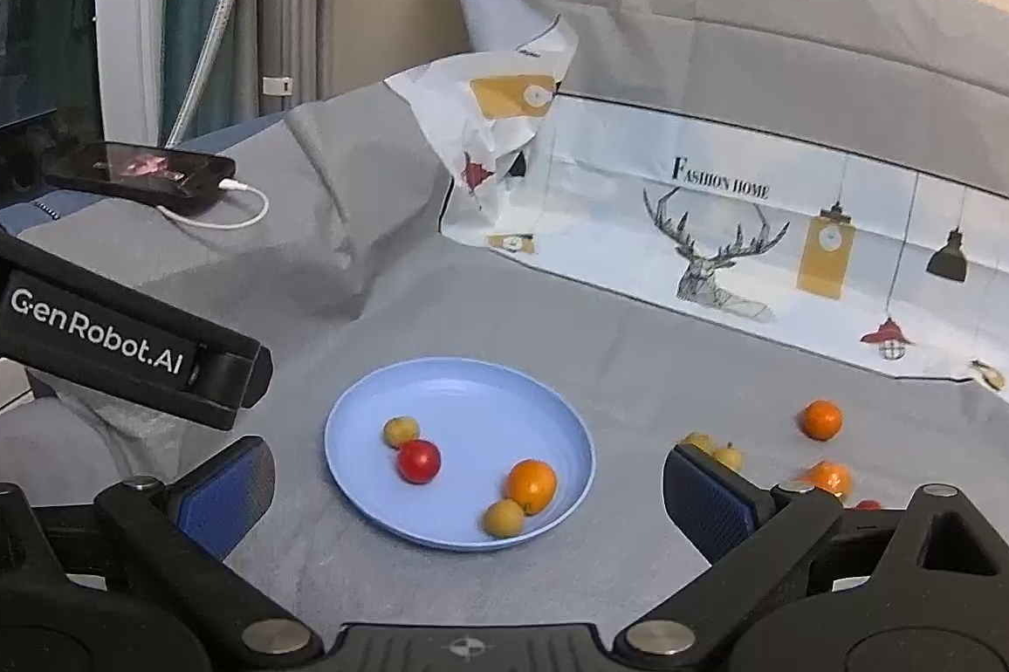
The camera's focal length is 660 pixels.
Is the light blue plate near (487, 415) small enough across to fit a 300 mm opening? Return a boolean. true
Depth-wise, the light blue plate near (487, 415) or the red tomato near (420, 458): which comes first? The red tomato, I think.
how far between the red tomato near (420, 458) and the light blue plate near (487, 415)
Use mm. That's roughly 90 mm.
